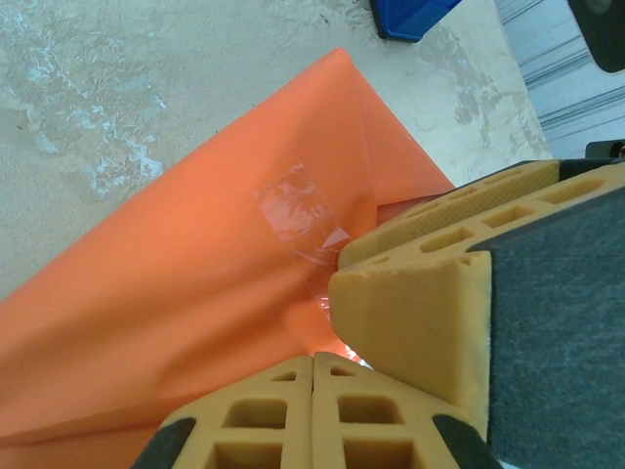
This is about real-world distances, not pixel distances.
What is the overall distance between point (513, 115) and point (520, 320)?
563 mm

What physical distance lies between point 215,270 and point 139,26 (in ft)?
0.746

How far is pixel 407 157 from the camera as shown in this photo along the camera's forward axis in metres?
0.132

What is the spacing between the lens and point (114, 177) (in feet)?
0.720

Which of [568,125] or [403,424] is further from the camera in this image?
[568,125]

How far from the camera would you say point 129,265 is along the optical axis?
0.078 metres

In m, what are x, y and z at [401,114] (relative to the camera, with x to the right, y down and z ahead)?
(0.094, -0.118, 0.382)

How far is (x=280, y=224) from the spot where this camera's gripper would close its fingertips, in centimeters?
3.7

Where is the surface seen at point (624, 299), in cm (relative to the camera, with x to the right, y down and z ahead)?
(4.6, 1.0, 5.4)

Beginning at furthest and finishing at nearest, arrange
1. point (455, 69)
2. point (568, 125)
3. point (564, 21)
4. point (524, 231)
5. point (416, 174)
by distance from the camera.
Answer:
1. point (568, 125)
2. point (564, 21)
3. point (455, 69)
4. point (416, 174)
5. point (524, 231)

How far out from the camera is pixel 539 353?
0.057 m

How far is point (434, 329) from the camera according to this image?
0.063m

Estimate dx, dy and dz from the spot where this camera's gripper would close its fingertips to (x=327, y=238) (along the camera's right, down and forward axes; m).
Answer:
(0.004, -0.032, 0.009)

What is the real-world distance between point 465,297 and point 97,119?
231 millimetres

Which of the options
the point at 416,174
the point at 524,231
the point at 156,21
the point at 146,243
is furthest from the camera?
the point at 156,21

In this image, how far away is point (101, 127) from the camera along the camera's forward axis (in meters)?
0.219

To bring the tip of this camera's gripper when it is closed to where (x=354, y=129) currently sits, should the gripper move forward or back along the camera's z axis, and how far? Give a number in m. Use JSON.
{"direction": "forward", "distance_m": 0.021}

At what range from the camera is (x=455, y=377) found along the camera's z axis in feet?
0.197

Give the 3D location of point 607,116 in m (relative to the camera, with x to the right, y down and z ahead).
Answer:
(0.461, -0.177, 0.579)

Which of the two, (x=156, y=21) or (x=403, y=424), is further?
(x=156, y=21)

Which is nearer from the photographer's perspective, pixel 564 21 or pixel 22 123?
pixel 22 123

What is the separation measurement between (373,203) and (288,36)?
24.9 centimetres

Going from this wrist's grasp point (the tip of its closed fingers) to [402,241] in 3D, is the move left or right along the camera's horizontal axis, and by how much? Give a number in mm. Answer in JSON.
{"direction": "right", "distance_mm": 24}

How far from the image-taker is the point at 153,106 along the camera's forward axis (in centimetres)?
23.9

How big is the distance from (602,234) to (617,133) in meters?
0.700

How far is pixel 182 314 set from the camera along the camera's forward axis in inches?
3.17

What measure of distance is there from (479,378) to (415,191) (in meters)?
0.082
